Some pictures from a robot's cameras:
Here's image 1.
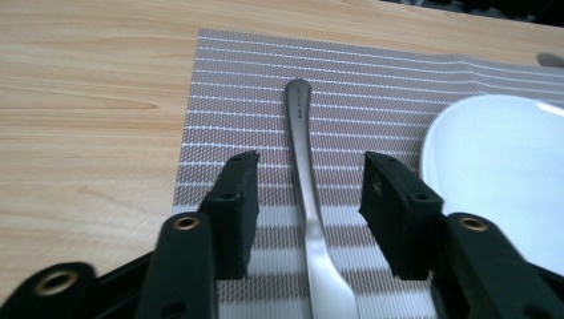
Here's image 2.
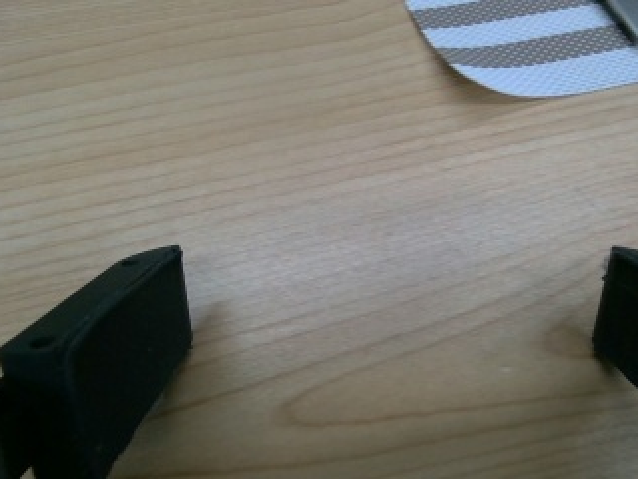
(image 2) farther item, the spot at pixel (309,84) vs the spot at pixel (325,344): the spot at pixel (309,84)
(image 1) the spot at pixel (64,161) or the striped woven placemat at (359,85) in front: the spot at pixel (64,161)
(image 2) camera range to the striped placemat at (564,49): 13 cm
